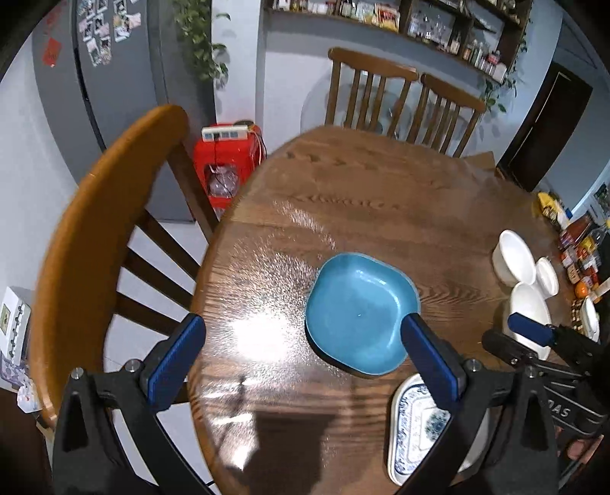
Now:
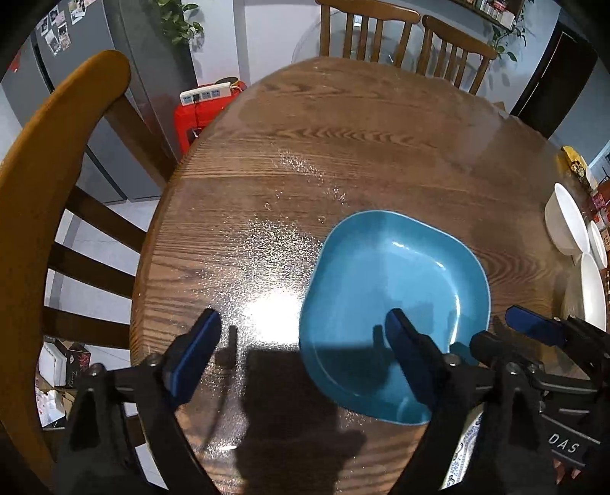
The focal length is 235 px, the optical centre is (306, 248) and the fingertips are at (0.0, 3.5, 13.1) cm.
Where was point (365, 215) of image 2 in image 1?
[344, 256]
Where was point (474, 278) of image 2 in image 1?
[409, 297]
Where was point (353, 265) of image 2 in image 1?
[335, 286]
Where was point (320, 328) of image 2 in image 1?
[315, 322]
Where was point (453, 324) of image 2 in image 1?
[394, 327]
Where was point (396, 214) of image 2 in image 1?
[363, 256]
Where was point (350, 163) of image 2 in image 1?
[341, 221]
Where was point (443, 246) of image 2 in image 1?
[391, 276]
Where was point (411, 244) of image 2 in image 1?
[372, 275]
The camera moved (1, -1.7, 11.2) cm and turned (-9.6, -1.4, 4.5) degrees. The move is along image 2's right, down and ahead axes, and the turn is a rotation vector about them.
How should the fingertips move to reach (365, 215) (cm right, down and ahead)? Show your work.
Match in image 1: (344, 256)
Lens distortion: small
Corrected for the turn = (344, 256) rotated by (9.6, 1.4, -4.5) degrees = (349, 213)
Shift in x = 349 − 365 = -16 px
Pixels from centre = 349 − 306 = 43 px
Depth = (focal length × move right − pixels from centre × move ahead) ÷ shift = (235 × 1 − 43 × 11.2) ÷ (-16) = (235 − 481.6) ÷ (-16) = -246.6 ÷ (-16) = 15.4 cm
Right of the camera ≈ 4.0 cm
Down from the camera ≈ -2.3 cm
From the fingertips = (right, down, depth) − fingertips = (4.0, -2.3, 15.4) − (0.0, 3.5, 13.1) = (4.0, -5.8, 2.3) cm
If I closed now, would that point be between the fingertips? no
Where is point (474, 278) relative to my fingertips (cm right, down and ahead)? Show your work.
Match in image 1: (409, 297)
Lens distortion: too large to triangulate
Estimated depth ≈ 13.5 cm
Right of the camera ≈ 12.0 cm
Down from the camera ≈ 2.2 cm
From the fingertips = (right, down, depth) − fingertips = (12.0, 2.2, 13.5) − (0.0, 3.5, 13.1) = (12.0, -1.3, 0.4) cm
If I closed now, would that point be between the fingertips? no
